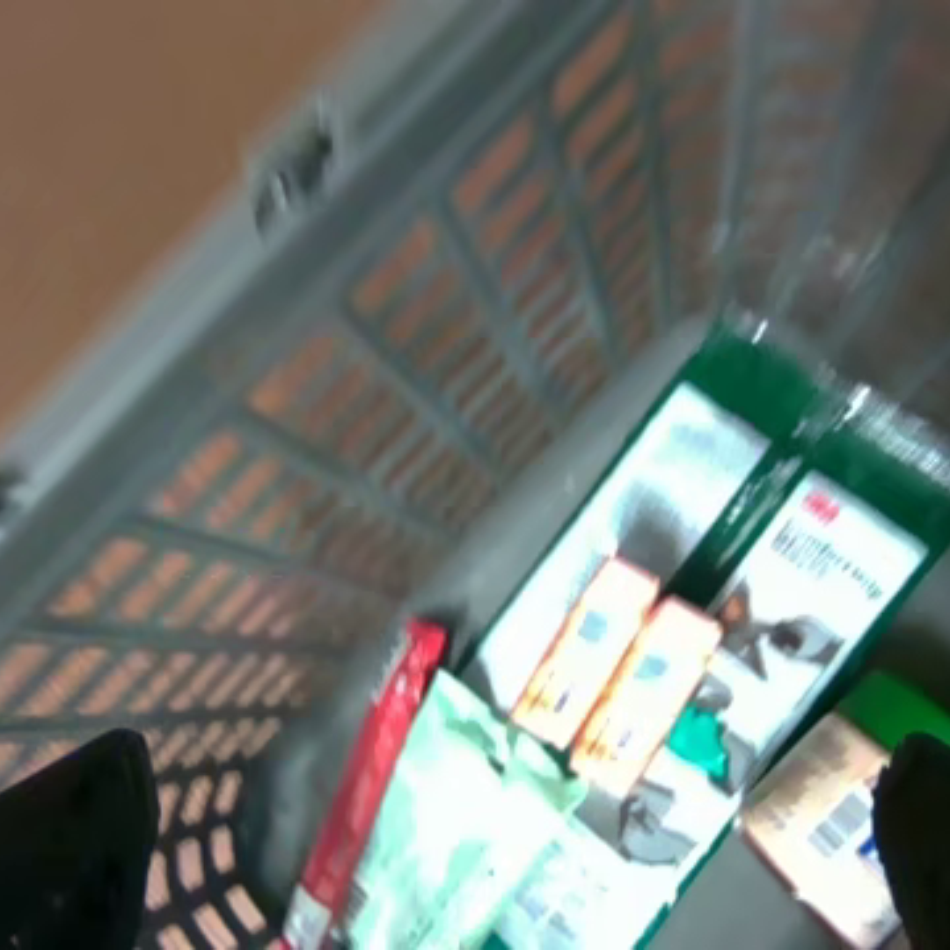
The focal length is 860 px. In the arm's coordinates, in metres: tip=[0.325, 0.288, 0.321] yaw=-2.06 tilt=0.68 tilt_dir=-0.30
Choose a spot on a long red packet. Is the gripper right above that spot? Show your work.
Long red packet: pixel (323, 893)
Where the gripper would land: (600, 693)
Gap right in the picture ≈ -0.119 m
Gap up in the picture ≈ -0.086 m
Picture right, in the arm's axes = (cos(yaw), sin(yaw)) = (cos(-2.06), sin(-2.06)) = (-0.470, -0.883)
Picture up, in the arm's axes = (-sin(yaw), cos(yaw)) = (0.883, -0.470)
Move = gap right · picture right + gap up · picture up = -0.119 · (-0.470, -0.883) + (-0.086) · (0.883, -0.470) = (-0.020, 0.145) m
New position = tip + move = (0.325, 0.288) + (-0.020, 0.145) = (0.305, 0.433) m
Distance to move = √((-0.020)² + 0.145²) = 0.146 m
Lined up (within 0.02 m)? 0.146 ≥ 0.02, so no
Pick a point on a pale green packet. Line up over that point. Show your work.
Pale green packet: pixel (481, 795)
Where the gripper would land: (600, 693)
Gap right in the picture ≈ -0.050 m
Gap up in the picture ≈ -0.044 m
Picture right, in the arm's axes = (cos(yaw), sin(yaw)) = (cos(-2.06), sin(-2.06)) = (-0.470, -0.883)
Picture up, in the arm's axes = (-sin(yaw), cos(yaw)) = (0.883, -0.470)
Move = gap right · picture right + gap up · picture up = -0.050 · (-0.470, -0.883) + (-0.044) · (0.883, -0.470) = (-0.015, 0.065) m
New position = tip + move = (0.325, 0.288) + (-0.015, 0.065) = (0.310, 0.353) m
Distance to move = √((-0.015)² + 0.065²) = 0.067 m
Lined up before the move (within 0.02 m)? 0.067 ≥ 0.02, so no
